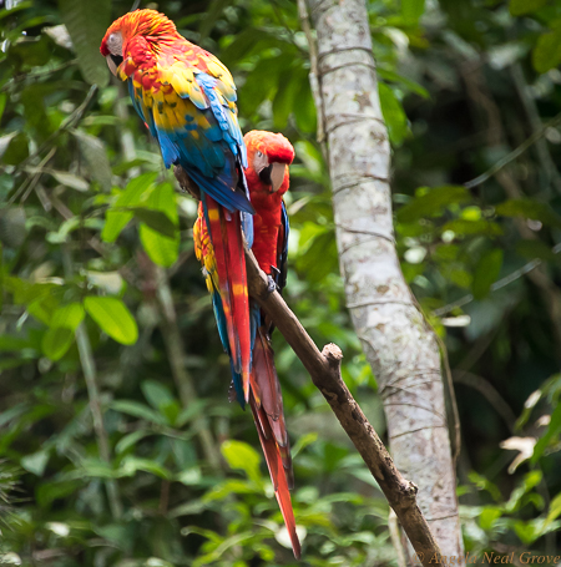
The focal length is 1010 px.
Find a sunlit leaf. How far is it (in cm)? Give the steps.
Location: (57, 342)
Edges: (47, 355), (66, 327)
Size in the image = sqrt((66 - 47)**2 + (355 - 327)**2) = 34 px
True size ~ 7.4 cm
Depth = focal length * true size / size in the image = 1010 * 7.4 / 34 = 219.8 cm
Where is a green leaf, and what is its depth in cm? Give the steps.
Location: (156, 237)
Edges: (161, 264), (162, 183)
Size in the image = sqrt((162 - 161)**2 + (264 - 183)**2) = 81 px
True size ~ 17.6 cm
Depth = focal length * true size / size in the image = 1010 * 17.6 / 81 = 219.5 cm
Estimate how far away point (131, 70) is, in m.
1.602
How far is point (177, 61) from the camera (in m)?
1.596
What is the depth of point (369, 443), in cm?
154.0
